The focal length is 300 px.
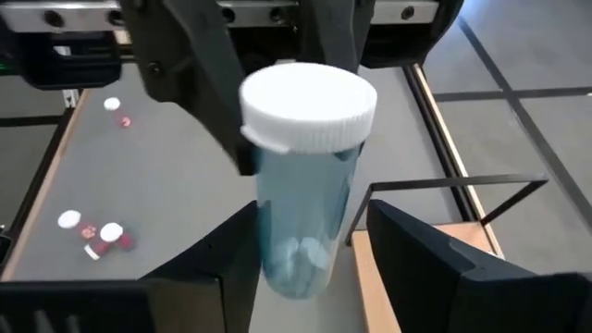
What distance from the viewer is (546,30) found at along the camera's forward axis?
216.8cm

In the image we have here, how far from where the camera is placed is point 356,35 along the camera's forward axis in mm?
118

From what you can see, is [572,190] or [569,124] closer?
[572,190]

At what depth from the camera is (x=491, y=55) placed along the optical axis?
6.624 feet

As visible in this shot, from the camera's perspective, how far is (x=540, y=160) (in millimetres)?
1545

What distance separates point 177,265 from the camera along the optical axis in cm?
6.3

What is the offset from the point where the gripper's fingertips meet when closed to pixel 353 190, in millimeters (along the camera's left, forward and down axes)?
(-92, 414, 25)

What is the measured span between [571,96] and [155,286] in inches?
97.66

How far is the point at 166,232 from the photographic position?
48.2cm

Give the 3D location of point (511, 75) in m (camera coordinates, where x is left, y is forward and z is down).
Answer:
(-1.392, 1.907, -0.578)

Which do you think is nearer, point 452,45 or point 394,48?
point 394,48

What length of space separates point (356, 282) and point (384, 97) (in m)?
0.391

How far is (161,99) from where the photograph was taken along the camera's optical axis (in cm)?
12.2

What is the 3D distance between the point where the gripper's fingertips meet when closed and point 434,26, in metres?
0.109

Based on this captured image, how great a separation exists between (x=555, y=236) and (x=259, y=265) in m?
1.730

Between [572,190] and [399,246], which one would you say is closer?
[399,246]

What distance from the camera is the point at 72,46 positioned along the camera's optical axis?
0.407 feet

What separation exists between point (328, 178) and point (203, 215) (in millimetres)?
469

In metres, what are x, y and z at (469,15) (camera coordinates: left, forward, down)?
(-1.348, 2.287, -1.157)

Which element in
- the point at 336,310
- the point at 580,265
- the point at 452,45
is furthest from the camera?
the point at 452,45

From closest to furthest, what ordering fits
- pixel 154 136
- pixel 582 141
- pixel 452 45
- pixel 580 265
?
1. pixel 154 136
2. pixel 580 265
3. pixel 582 141
4. pixel 452 45

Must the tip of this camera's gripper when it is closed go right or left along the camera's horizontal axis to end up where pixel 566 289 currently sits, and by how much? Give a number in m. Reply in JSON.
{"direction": "right", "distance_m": 0.023}

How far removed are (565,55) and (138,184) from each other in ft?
8.841

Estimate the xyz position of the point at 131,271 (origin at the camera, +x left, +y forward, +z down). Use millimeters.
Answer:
(246, 449, 160)

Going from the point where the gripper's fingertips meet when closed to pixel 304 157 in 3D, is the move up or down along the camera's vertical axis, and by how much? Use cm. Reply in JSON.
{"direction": "up", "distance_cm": 2.0}

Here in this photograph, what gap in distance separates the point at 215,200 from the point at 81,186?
245 millimetres

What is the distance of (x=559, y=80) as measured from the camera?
187.0cm
